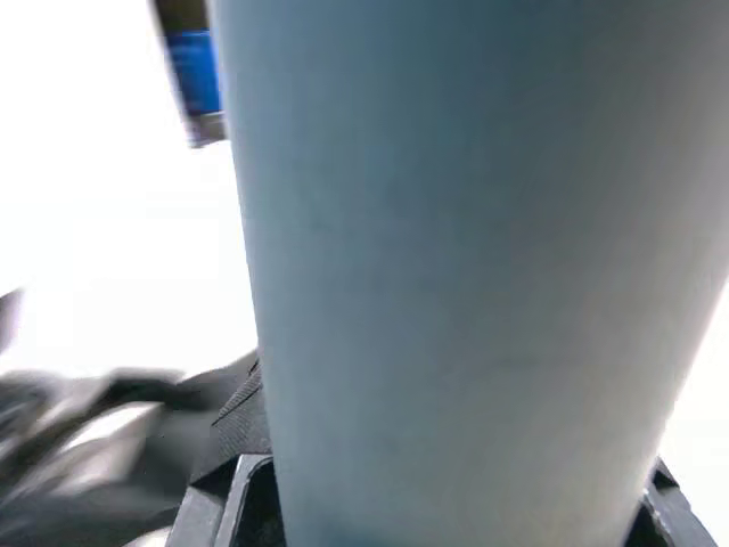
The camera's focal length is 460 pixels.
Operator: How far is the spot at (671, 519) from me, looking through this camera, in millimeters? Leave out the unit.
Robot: 61
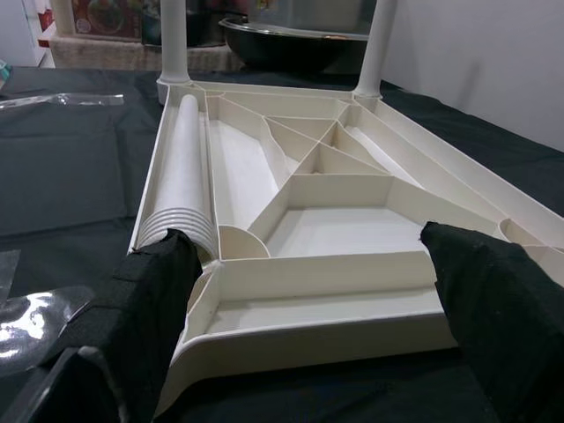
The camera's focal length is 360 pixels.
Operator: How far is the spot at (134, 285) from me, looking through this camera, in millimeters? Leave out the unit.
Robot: 69
